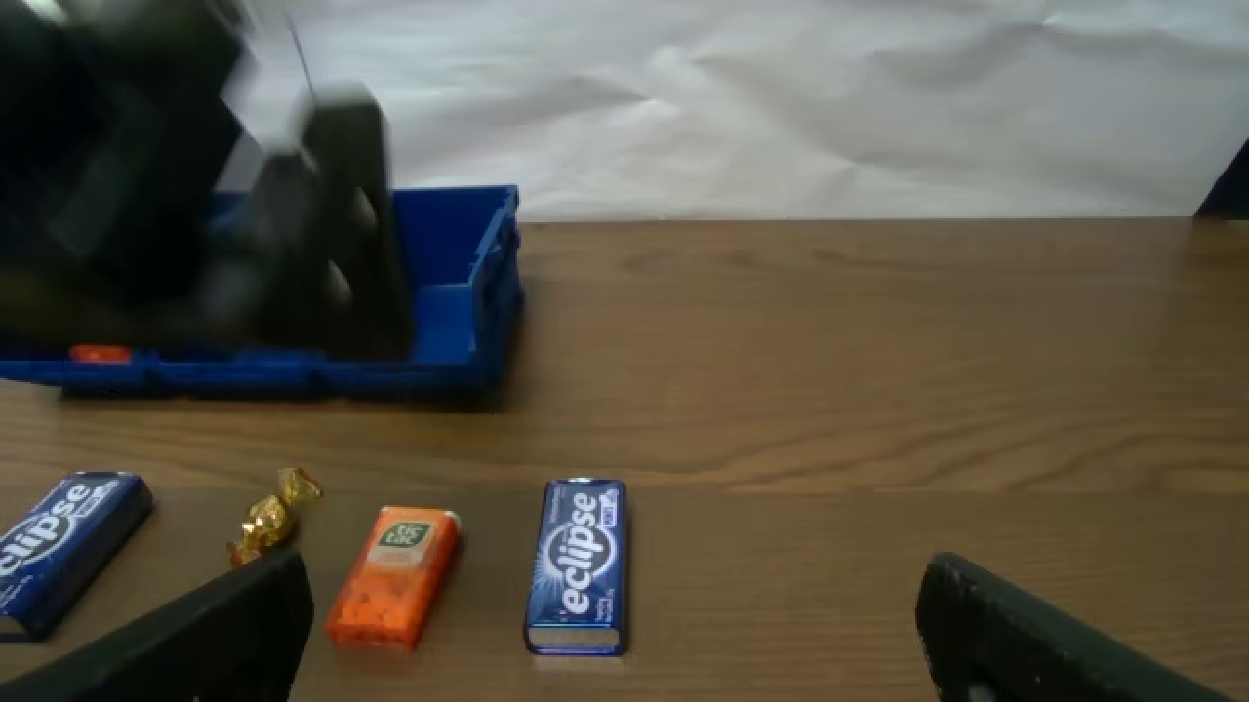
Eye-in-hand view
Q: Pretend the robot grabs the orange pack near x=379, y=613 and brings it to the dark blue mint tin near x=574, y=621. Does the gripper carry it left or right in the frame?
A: Right
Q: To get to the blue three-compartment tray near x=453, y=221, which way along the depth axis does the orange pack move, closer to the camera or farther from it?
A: Farther
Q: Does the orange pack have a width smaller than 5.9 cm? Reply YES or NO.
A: YES
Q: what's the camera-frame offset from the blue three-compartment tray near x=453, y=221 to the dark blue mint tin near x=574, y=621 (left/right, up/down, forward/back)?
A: Right by 10.8 cm; down by 20.5 cm; back by 23.6 cm
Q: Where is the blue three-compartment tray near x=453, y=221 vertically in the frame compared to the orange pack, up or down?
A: Up
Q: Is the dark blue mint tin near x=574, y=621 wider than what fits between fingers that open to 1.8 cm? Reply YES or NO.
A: YES
